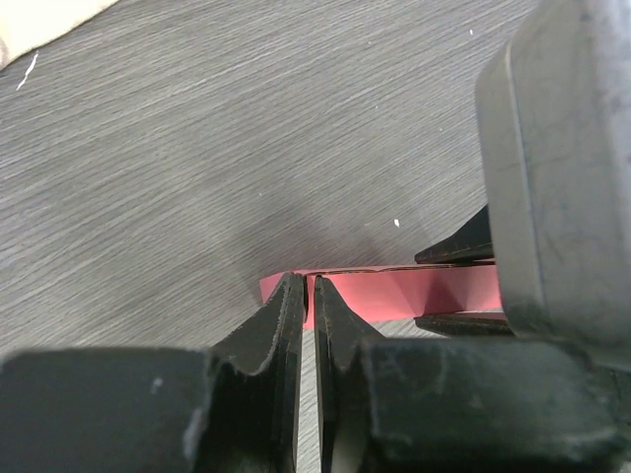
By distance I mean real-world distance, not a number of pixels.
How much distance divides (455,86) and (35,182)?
0.29 m

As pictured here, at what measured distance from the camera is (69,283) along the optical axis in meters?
0.21

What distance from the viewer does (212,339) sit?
0.23m

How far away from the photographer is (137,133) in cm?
22.8

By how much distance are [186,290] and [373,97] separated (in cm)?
18.2

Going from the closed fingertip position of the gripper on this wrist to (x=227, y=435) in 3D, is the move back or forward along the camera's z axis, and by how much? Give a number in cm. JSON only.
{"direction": "back", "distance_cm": 10.9}

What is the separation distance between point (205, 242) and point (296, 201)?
0.06 m

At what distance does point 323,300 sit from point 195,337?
5.38 inches

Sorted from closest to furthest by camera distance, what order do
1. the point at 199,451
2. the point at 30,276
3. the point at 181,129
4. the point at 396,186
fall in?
the point at 199,451, the point at 30,276, the point at 181,129, the point at 396,186

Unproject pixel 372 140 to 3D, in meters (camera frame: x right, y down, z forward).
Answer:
(0.039, -0.069, 0.271)

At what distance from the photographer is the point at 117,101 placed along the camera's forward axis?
0.23 meters

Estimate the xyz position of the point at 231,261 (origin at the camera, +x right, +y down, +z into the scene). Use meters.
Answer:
(-0.052, 0.014, 0.235)

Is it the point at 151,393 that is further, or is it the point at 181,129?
the point at 181,129

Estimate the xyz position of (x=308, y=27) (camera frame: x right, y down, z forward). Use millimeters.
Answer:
(-6, -147, 267)

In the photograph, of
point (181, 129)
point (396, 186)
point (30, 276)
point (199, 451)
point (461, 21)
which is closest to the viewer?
point (199, 451)

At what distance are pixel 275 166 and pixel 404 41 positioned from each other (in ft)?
0.47

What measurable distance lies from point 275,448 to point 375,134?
0.776 feet

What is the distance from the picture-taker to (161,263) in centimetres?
22.4

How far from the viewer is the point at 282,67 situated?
258 mm

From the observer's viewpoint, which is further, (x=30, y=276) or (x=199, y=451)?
(x=30, y=276)

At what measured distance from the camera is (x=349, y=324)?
0.310ft

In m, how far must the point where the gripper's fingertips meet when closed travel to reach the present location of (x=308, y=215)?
0.11

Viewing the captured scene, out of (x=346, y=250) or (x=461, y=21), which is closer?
(x=346, y=250)

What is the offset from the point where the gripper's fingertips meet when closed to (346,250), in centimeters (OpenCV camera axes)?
(2.3, -1.0, 10.7)

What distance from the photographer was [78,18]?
0.725 feet

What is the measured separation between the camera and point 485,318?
144 millimetres

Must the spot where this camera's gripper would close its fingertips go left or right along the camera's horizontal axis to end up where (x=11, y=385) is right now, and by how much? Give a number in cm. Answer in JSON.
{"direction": "left", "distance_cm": 2.2}
